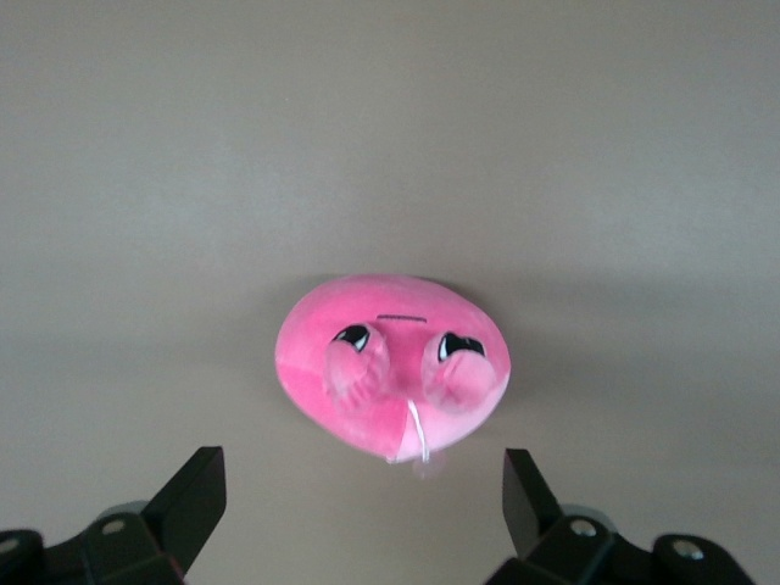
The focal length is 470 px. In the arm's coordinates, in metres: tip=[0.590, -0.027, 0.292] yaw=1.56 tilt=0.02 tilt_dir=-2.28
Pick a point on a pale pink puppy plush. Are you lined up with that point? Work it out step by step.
Pale pink puppy plush: at (396, 365)
Going straight down, the gripper lands at: (379, 388)
Error right in the picture ≈ 0.010 m
Error up in the picture ≈ 0.006 m
Picture right, in the arm's axes = (cos(yaw), sin(yaw)) = (cos(1.56), sin(1.56)) = (0.011, 1.000)
Picture up, in the arm's axes = (-sin(yaw), cos(yaw)) = (-1.000, 0.011)
Move = error right × picture right + error up × picture up = 0.010 × (0.011, 1.000) + 0.006 × (-1.000, 0.011) = (-0.006, 0.010) m
Target = tip + move = (0.590, -0.027) + (-0.006, 0.010) = (0.584, -0.017) m
Distance to move = √((-0.006)² + 0.010²) = 0.012 m
Lined up (within 0.02 m)? 0.012 < 0.02, so yes
